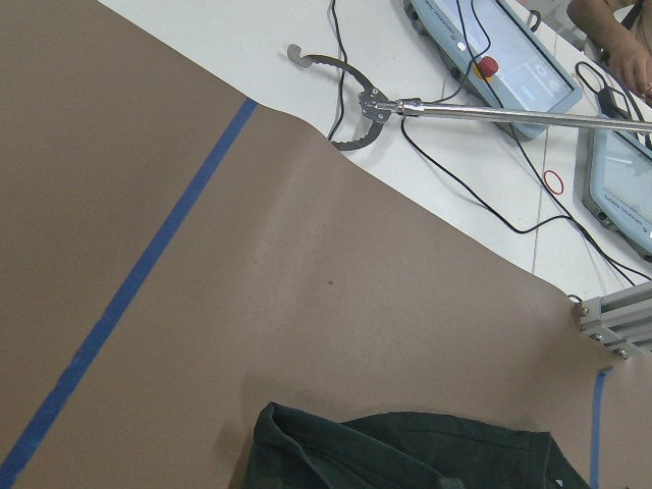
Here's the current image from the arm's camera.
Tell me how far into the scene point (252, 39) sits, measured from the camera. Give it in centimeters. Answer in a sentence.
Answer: The range from the camera to point (252, 39) is 56.5 cm.
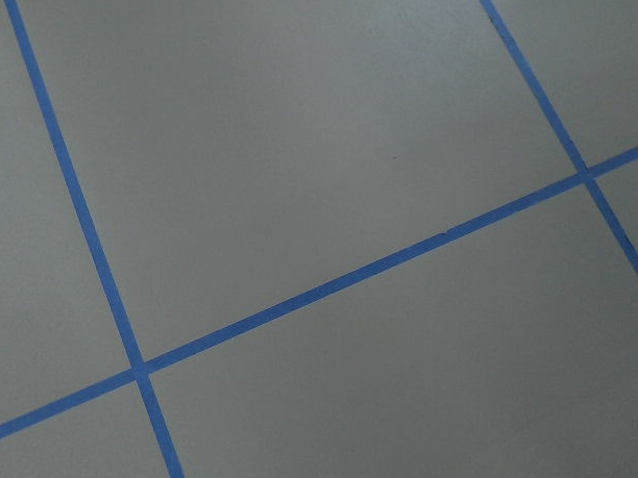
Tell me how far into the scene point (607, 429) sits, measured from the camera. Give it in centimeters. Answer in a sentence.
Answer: The range from the camera to point (607, 429) is 37.6 cm.
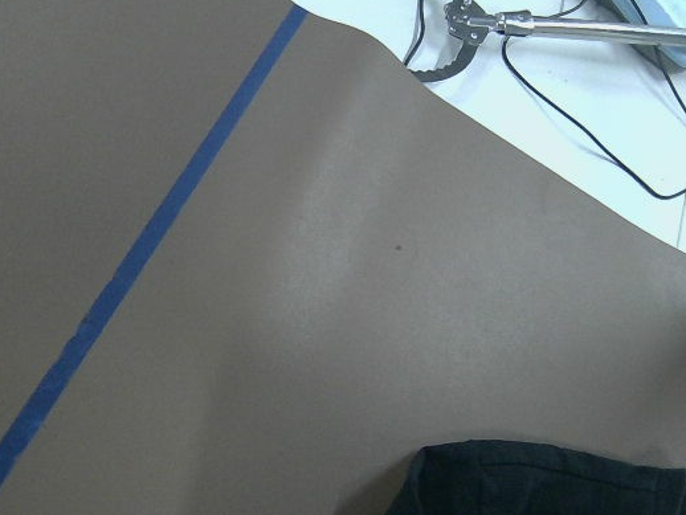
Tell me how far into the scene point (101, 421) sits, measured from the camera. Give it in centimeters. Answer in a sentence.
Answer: The range from the camera to point (101, 421) is 27.2 cm.
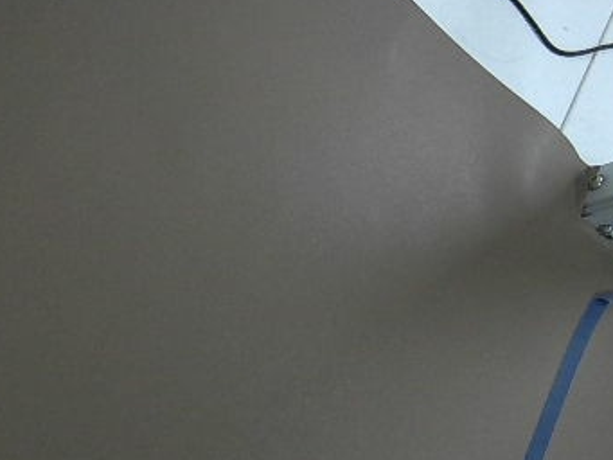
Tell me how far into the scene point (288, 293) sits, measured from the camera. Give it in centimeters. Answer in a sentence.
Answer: The range from the camera to point (288, 293) is 33.4 cm.
